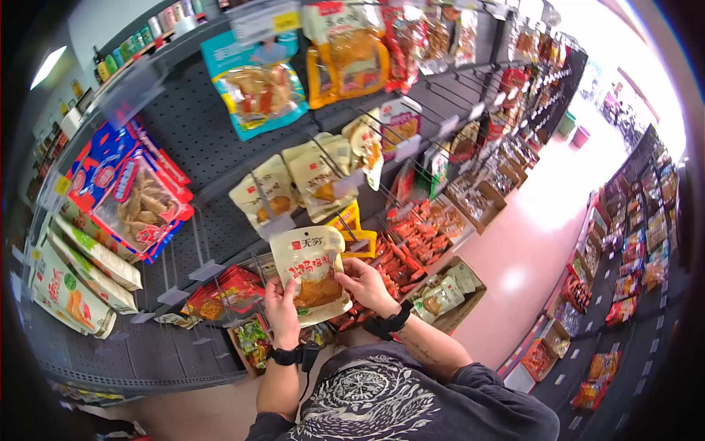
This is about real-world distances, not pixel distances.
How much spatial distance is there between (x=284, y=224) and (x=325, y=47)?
32.4 centimetres

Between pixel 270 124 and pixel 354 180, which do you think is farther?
pixel 354 180

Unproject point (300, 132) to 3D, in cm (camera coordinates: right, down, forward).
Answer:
(-11.1, -18.9, 47.9)

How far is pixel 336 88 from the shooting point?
1.322 feet

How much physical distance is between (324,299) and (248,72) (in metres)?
0.45

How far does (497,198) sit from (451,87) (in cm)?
115.6

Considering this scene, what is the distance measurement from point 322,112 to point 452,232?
4.190 ft

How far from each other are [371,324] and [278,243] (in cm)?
23.9

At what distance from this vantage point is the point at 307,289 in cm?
43.6

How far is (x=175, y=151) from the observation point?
33.5cm

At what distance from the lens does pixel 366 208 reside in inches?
36.76

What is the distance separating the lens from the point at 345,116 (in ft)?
1.64

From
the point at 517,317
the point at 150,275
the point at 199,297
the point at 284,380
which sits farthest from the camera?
the point at 517,317

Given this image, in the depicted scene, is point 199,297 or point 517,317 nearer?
point 199,297

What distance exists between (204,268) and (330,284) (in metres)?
0.25

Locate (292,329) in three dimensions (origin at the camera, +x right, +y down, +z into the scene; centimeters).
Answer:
(-10.9, 21.4, 37.8)

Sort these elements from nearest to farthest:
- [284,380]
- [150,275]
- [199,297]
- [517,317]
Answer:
[284,380] < [150,275] < [199,297] < [517,317]

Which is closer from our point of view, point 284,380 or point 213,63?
point 213,63

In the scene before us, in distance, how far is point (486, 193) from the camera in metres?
1.53

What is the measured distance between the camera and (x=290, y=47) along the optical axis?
27.4cm

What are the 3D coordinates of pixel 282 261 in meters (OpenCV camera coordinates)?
(-0.130, 0.086, 0.411)

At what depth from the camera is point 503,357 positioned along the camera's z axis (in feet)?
3.67

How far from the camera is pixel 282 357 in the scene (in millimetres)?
352
